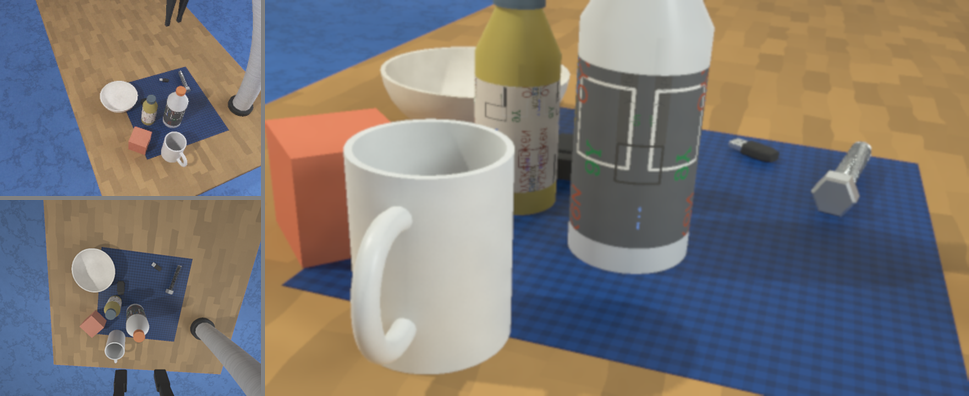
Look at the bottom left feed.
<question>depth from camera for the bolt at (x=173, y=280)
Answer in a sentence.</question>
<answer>I'd estimate 466 millimeters.</answer>
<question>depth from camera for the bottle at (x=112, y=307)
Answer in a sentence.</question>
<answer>I'd estimate 386 millimeters.</answer>
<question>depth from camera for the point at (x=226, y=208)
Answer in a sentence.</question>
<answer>I'd estimate 430 millimeters.</answer>
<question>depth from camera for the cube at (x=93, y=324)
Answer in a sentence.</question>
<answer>I'd estimate 456 millimeters.</answer>
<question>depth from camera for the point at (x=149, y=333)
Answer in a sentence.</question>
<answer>I'd estimate 535 millimeters.</answer>
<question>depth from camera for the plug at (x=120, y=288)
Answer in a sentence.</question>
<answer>I'd estimate 467 millimeters.</answer>
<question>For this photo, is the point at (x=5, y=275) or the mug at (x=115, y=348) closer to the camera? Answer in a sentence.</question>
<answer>The mug at (x=115, y=348) is nearer the lens.</answer>
